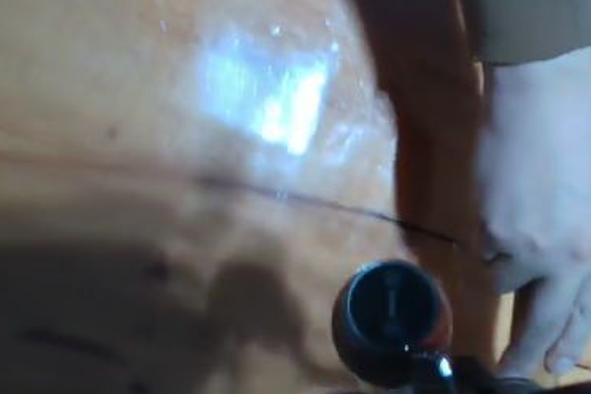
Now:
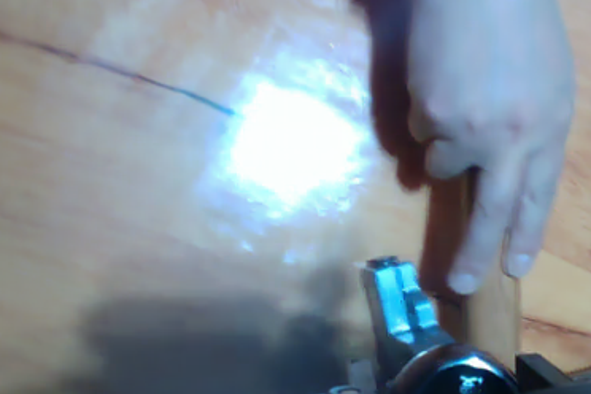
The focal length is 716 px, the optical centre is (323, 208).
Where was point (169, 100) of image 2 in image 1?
[359, 223]
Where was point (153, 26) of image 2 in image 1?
[341, 159]
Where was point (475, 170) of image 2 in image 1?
moved
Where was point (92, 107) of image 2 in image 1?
[296, 237]
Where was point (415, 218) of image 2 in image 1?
hidden
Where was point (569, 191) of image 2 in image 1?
out of view
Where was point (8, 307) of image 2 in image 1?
out of view
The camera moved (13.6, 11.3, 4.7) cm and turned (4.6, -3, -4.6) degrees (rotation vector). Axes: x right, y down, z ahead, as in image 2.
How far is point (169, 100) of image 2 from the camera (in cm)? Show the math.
In image 1: (359, 223)
Lens distortion: small
Without the rotation = (359, 223) rotated by (-4.6, 3, 4.6) degrees = (393, 285)
Disparity in x = 393 - 169 = 224 px
Pixels from centre = 393 - 323 = 70 px
Depth = (focal length * move right - pixels from centre * move ahead) / disparity = (716 * 13.6 - 70 * 4.7) / 224 = (9737.6 - 329) / 224 = 9408.6 / 224 = 42.0 cm
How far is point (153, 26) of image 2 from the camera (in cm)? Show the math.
In image 1: (341, 159)
Lens distortion: small
Without the rotation = (341, 159) rotated by (-4.6, 3, 4.6) degrees = (380, 220)
Disparity in x = 380 - 153 = 227 px
Pixels from centre = 380 - 323 = 57 px
Depth = (focal length * move right - pixels from centre * move ahead) / disparity = (716 * 13.6 - 57 * 4.7) / 227 = (9737.6 - 267.9) / 227 = 9469.7 / 227 = 41.7 cm
